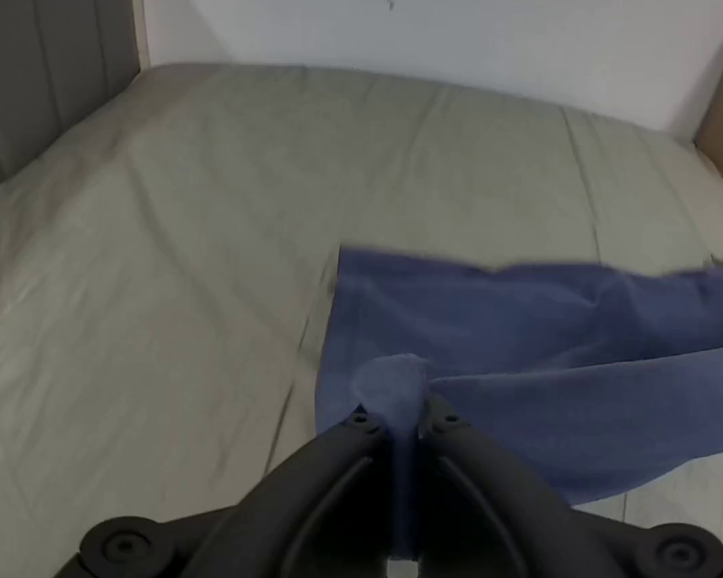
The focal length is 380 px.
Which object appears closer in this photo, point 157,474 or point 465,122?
point 157,474

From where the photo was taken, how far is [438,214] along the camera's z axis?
1.392 feet

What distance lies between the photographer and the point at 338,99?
634 mm

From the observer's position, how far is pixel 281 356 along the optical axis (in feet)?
0.967

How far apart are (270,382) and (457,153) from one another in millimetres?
417

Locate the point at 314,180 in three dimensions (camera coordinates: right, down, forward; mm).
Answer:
(-59, -131, 454)

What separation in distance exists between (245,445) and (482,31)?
85.8 cm

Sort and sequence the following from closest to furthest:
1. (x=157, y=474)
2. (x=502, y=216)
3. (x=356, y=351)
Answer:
(x=157, y=474), (x=356, y=351), (x=502, y=216)

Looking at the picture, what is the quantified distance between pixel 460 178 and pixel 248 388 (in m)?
0.369

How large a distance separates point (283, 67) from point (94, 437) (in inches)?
30.97

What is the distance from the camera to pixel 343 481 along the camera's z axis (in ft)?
0.252

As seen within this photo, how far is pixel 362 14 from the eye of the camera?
0.682 m

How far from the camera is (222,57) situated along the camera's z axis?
0.773 metres

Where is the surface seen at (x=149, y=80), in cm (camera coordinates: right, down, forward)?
(-48.6, -43.8, 68.9)

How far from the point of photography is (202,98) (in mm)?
615

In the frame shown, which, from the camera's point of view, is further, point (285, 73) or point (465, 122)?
point (285, 73)

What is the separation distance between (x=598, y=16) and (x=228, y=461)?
1.009 meters

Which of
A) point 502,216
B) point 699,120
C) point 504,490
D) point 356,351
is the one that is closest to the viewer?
point 504,490

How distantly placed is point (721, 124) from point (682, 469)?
3.271ft

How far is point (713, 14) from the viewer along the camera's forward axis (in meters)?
0.492

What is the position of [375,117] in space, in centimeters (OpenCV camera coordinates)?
(1.8, -28.2, 59.0)

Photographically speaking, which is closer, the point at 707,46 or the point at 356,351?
the point at 356,351

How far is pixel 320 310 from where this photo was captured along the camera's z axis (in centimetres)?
32.6
